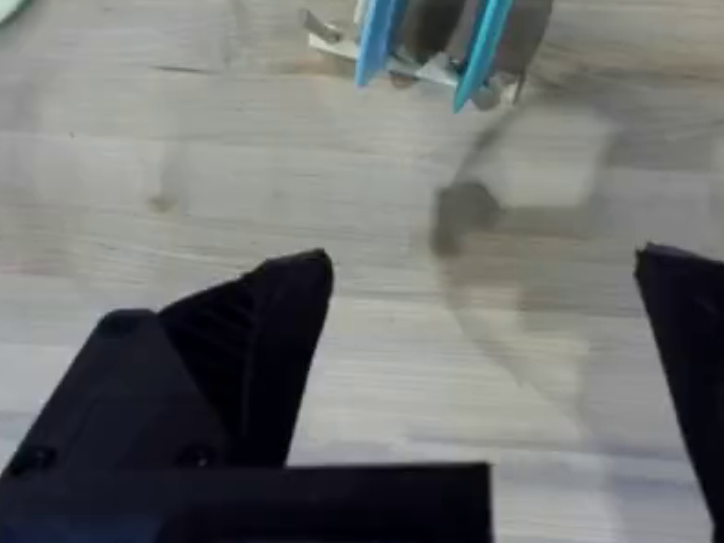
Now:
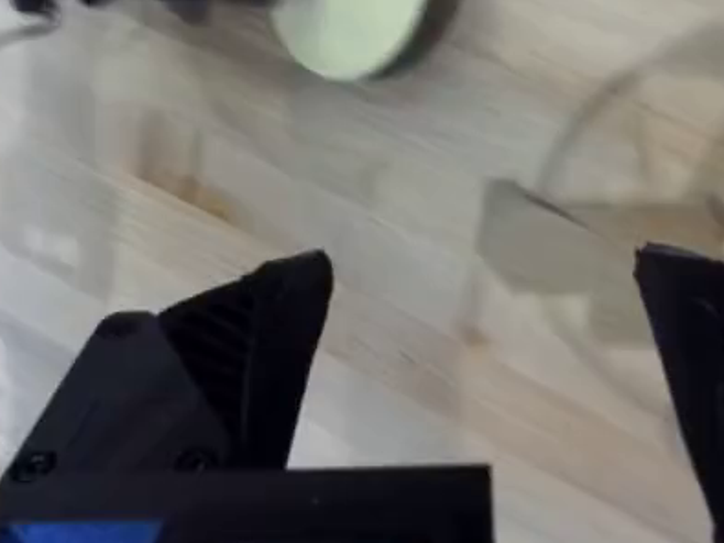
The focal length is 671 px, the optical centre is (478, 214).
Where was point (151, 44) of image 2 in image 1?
out of view
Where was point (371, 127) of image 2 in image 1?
[11, 59]
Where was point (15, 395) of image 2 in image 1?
out of view
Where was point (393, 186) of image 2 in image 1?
[47, 102]
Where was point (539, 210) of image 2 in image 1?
[174, 76]
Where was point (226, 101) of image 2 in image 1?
out of view
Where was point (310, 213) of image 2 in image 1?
out of view
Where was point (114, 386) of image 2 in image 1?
on the gripper
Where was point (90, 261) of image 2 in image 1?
out of view
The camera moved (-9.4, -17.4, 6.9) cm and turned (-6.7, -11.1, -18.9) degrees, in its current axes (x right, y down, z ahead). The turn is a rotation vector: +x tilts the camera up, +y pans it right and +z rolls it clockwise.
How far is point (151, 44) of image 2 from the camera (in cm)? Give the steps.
Match in image 1: out of view, so can't triangulate
Estimated depth ≈ 40.6 cm
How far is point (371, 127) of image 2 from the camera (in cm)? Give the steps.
Match in image 1: (11, 59)
Lens distortion: small
Corrected for the turn = (11, 59) rotated by (6.7, 11.1, 18.9) degrees = (246, -122)
Disparity in y = -122 − 127 = -249 px
Pixels from centre = -122 − 214 = -336 px
Depth = (focal length × move down − pixels from centre × move ahead) / disparity = (671 × (-17.4) − (-336) × 6.9) / (-249) = (-11675.4 − (-2318.4)) / (-249) = -9357 / (-249) = 37.6 cm
